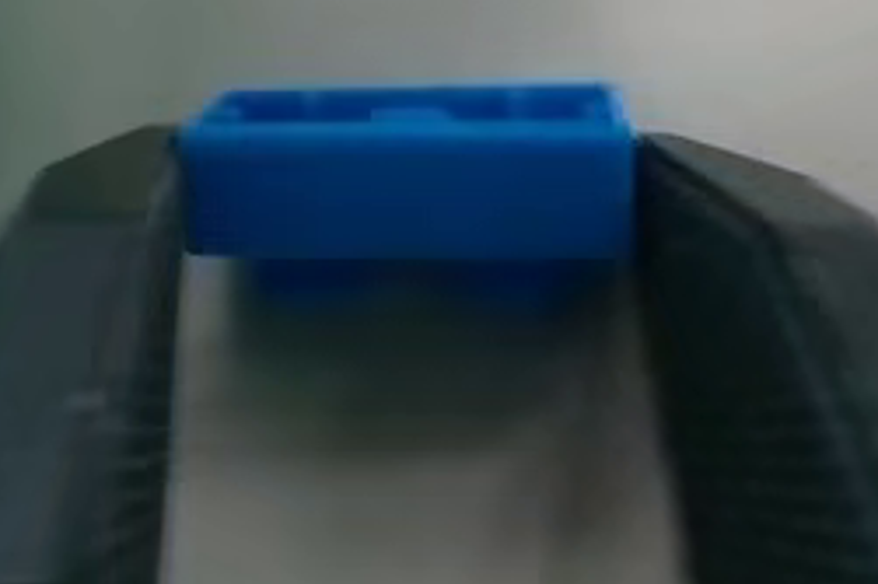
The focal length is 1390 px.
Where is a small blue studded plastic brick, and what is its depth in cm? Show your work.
Location: (407, 173)
Edge pixels: (404, 85), (408, 291)
Apparent size = √((408 − 404)² + (291 − 85)²) = 206 px
True size ≈ 1.6 cm
Depth = focal length × true size / apparent size = 1390 × 1.6 / 206 = 10.8 cm
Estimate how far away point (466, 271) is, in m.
0.102
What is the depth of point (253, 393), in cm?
10.3
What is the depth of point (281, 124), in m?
0.102
